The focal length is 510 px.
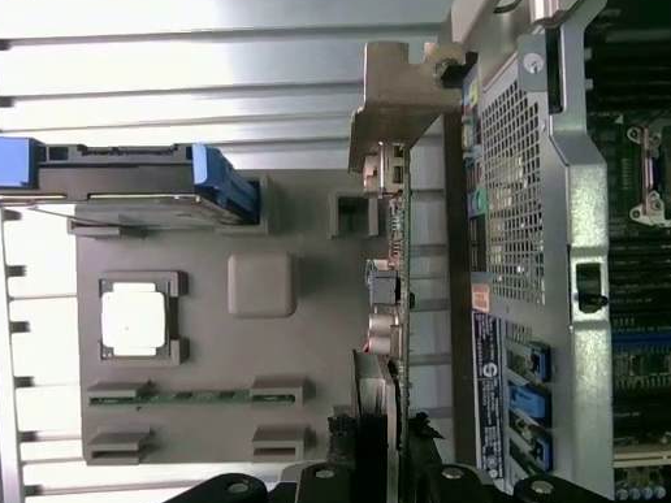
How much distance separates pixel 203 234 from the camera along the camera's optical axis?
14.43 inches

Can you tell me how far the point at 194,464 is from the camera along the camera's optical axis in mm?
370

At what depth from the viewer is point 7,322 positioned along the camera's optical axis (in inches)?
14.72

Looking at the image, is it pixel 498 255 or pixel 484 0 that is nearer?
pixel 484 0

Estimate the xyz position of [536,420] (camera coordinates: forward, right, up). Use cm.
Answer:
(23.6, 9.6, -8.1)

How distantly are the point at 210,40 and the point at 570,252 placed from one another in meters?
0.294

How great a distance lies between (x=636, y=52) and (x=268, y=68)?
0.258m

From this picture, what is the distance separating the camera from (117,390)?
34.2 cm

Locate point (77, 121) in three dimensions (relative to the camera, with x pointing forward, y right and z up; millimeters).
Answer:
(378, -185, 93)

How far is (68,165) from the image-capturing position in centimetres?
21.5

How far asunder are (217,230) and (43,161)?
132 millimetres

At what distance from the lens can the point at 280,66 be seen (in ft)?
1.229

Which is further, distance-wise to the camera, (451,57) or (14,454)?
(14,454)

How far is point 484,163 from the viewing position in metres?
0.319

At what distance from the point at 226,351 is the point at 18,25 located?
277mm

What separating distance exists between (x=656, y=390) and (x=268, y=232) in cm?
29.5

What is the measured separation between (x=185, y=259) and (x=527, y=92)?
24.6 centimetres

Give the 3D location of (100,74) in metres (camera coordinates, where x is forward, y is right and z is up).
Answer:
(0.378, -0.168, 0.126)

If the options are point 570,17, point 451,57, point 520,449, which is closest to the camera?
point 451,57

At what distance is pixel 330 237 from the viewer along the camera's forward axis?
344 mm

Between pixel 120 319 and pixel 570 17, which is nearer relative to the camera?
pixel 570 17

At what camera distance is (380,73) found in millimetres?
120

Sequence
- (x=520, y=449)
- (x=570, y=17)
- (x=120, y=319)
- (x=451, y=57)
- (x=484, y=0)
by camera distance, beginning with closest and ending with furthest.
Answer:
1. (x=451, y=57)
2. (x=570, y=17)
3. (x=484, y=0)
4. (x=520, y=449)
5. (x=120, y=319)
